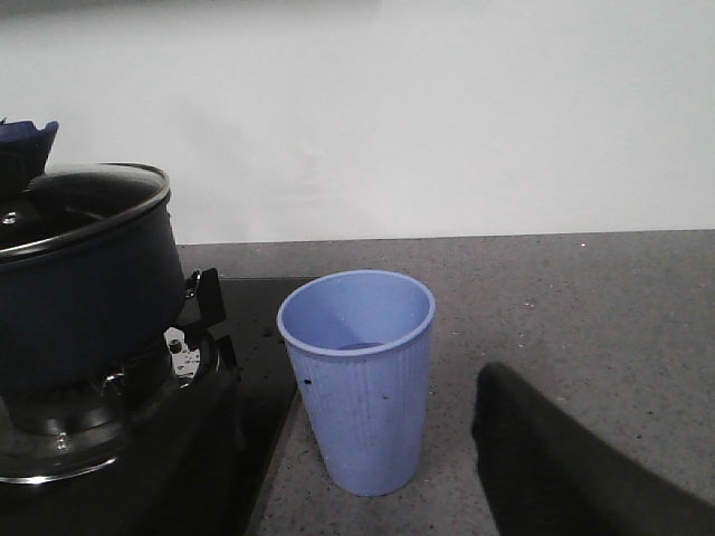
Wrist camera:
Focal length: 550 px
the ribbed pale blue cup width = 70 millimetres
depth of the grey speckled counter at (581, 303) = 465 millimetres
the ribbed pale blue cup length = 122 millimetres
